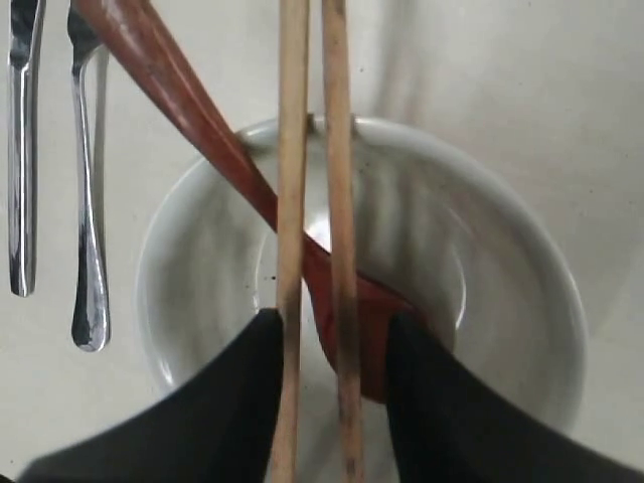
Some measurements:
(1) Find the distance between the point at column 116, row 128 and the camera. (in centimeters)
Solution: 20.6 cm.
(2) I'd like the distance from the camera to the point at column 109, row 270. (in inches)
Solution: 8.9 in.
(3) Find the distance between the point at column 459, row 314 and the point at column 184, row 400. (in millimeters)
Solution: 118 mm.
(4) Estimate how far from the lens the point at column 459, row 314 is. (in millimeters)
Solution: 171 mm.
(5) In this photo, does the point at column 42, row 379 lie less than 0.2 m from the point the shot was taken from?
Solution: No.
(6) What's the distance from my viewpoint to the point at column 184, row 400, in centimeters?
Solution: 7.5 cm.
